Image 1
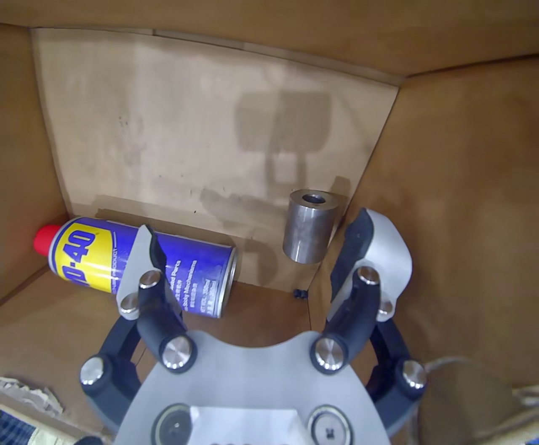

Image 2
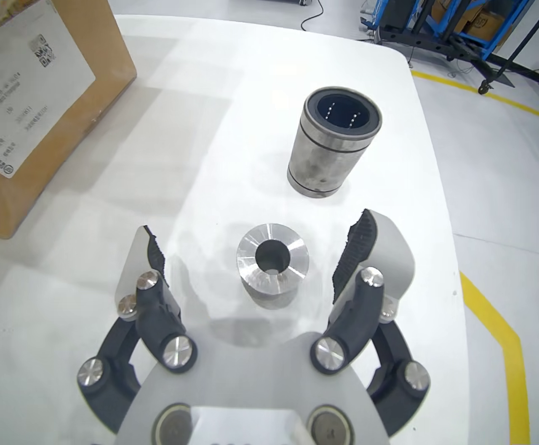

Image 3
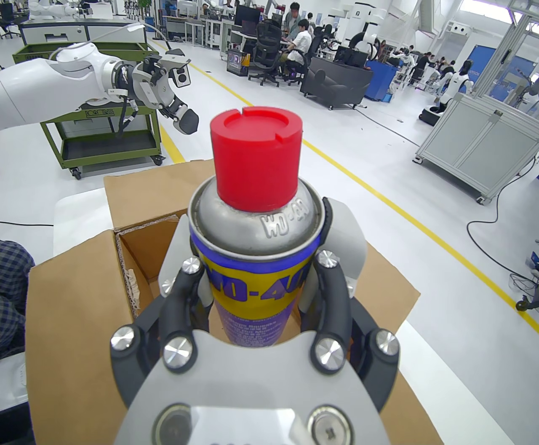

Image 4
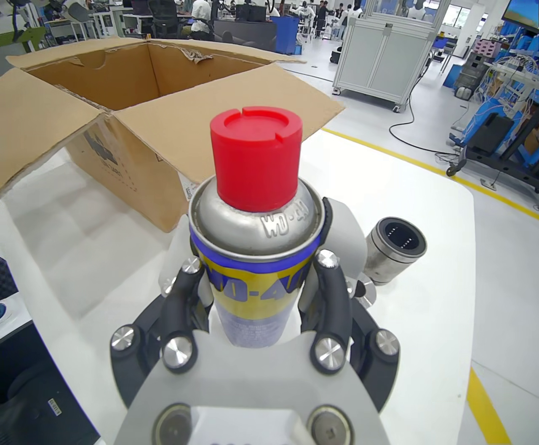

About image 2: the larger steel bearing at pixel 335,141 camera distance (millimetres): 120
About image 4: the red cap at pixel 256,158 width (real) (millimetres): 30
